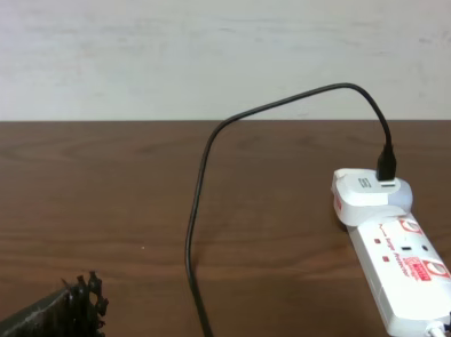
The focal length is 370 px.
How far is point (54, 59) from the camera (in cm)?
55.5
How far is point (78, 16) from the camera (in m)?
0.526
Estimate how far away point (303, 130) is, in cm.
58.4
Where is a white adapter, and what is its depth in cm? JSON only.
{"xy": [413, 286], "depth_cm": 28.3}
